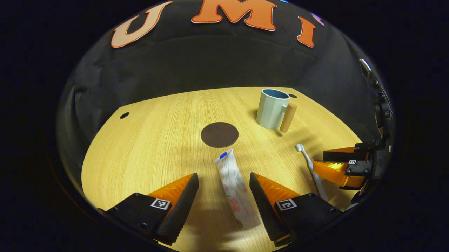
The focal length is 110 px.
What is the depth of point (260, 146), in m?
0.229
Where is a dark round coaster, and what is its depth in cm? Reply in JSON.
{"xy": [220, 132], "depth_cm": 26.3}
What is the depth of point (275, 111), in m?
0.232
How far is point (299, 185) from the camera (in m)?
0.149
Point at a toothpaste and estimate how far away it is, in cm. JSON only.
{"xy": [236, 191], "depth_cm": 14.4}
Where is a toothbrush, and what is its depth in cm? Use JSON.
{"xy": [300, 148], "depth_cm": 21.1}
